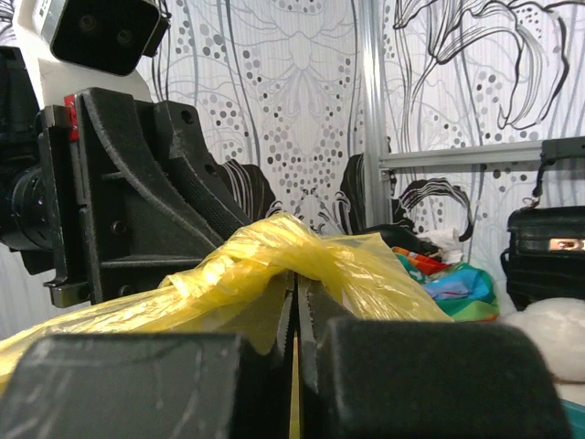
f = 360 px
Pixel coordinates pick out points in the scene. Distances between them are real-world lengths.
<question>dist the spot at <249, 178> to the spot at <345, 125>?</question>
<answer>roughly 272mm</answer>
<question>Depth check: which is nearer the camera, the spot at <345, 125> or the spot at <90, 101>?</question>
<answer>the spot at <90, 101></answer>
<question>Is the spot at <441, 212> further back in the scene than the spot at <10, 332>?</question>
<answer>yes</answer>
<question>Find the distance between the spot at <75, 209> and the camera.</question>
<answer>roughly 152mm</answer>
<question>What's the depth of the spot at <430, 353> in this frame?</question>
<answer>roughly 32mm</answer>
